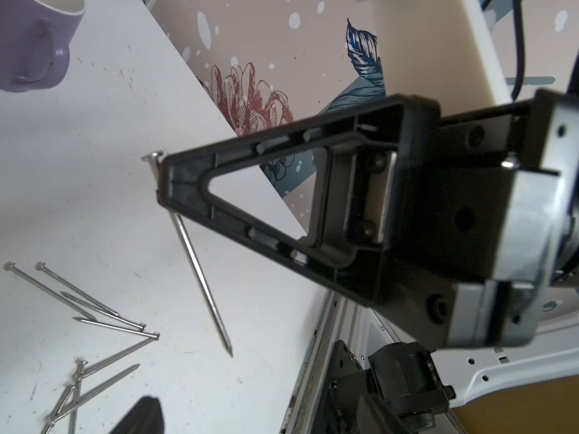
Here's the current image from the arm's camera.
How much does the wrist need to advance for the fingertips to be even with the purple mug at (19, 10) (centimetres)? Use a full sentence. Depth-wise, along the approach, the purple mug at (19, 10) lies in front of the fingers by 22.7 centimetres.
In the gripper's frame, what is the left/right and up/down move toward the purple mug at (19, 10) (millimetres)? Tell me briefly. You'd move 192 millimetres to the left and 128 millimetres up.
